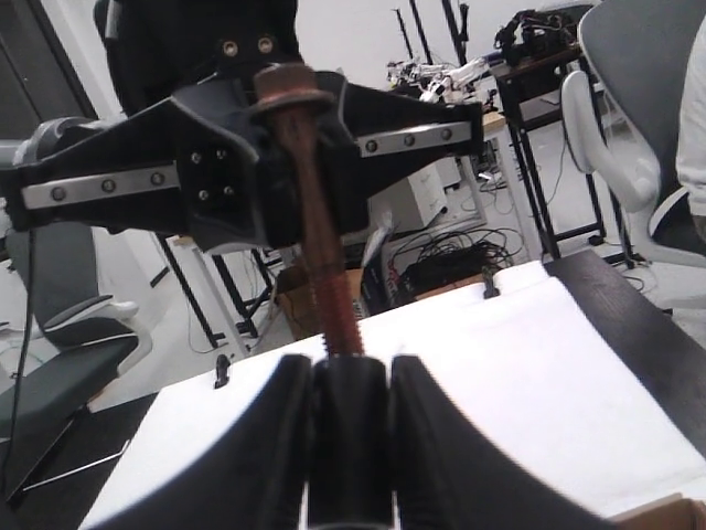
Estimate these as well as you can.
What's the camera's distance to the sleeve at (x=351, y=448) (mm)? Approximately 104 mm
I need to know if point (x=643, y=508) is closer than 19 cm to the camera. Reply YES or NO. NO
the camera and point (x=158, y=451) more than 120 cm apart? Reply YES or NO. NO
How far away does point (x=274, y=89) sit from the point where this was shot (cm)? Approximately 13 cm
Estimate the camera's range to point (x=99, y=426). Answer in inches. Approximately 32 in
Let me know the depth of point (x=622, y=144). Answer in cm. Approximately 332 cm
